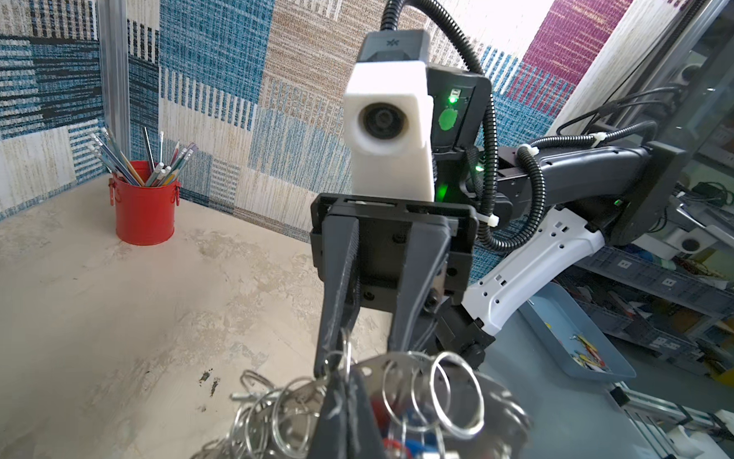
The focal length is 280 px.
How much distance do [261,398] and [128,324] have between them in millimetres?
400

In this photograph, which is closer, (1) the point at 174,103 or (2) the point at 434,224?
(2) the point at 434,224

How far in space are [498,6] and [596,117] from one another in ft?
0.965

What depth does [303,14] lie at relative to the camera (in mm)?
515

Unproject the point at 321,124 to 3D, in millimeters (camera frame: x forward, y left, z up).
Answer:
(615, 106, 218)

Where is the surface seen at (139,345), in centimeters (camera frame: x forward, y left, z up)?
(35.8, 30.8, -14.7)

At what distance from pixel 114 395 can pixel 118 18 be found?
0.631 metres

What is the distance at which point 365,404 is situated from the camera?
0.077 metres

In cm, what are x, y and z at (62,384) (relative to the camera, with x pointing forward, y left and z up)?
(29.3, 34.6, -16.5)

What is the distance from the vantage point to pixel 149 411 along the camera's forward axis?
0.311m

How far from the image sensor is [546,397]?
0.598 metres

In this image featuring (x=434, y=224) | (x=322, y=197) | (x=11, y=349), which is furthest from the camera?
(x=11, y=349)

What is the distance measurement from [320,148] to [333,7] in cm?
25.3

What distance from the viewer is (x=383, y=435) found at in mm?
67

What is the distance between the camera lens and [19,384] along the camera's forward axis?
0.910ft

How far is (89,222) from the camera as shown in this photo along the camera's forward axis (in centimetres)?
47.1

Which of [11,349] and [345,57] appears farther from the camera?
[345,57]

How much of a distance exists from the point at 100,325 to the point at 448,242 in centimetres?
46.6

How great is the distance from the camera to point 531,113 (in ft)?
2.024

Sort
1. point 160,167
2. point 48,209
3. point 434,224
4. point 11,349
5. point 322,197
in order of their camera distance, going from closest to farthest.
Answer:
point 434,224
point 322,197
point 11,349
point 160,167
point 48,209

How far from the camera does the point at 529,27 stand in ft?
1.774

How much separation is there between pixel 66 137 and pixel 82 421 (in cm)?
51.2
